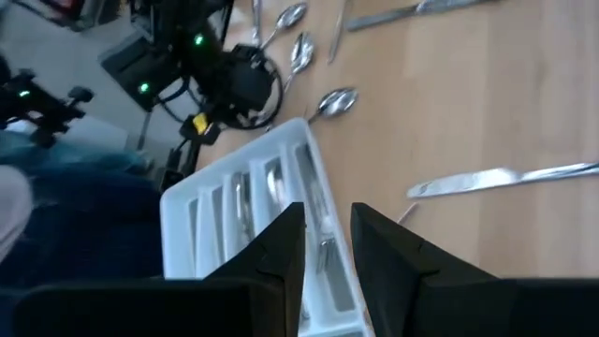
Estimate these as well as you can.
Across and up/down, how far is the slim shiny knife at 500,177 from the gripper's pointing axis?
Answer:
20.2 cm to the right / 6.6 cm down
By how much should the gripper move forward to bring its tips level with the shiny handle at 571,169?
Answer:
17.8 cm
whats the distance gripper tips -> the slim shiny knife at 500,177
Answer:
29.2 cm
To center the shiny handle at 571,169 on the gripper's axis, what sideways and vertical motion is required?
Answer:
25.3 cm to the right / 4.9 cm down
